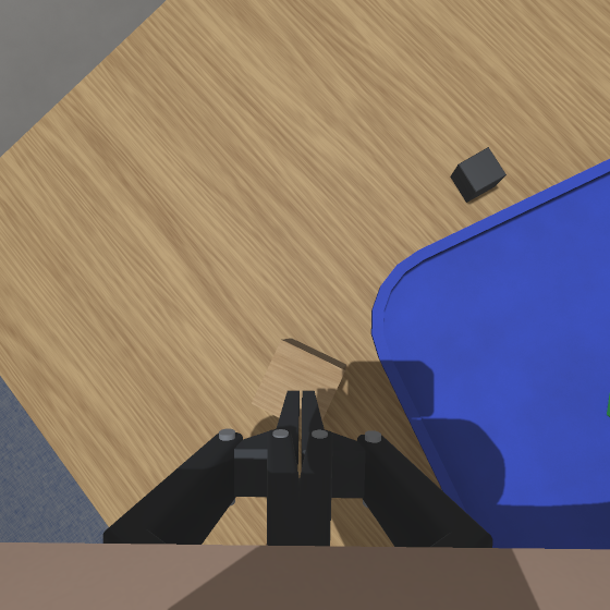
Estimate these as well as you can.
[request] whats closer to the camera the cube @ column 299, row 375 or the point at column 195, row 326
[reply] the cube @ column 299, row 375
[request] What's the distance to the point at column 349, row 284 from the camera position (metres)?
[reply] 0.287 metres
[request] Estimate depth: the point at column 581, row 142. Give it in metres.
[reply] 0.274 metres
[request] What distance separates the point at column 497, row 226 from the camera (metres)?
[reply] 0.272 metres
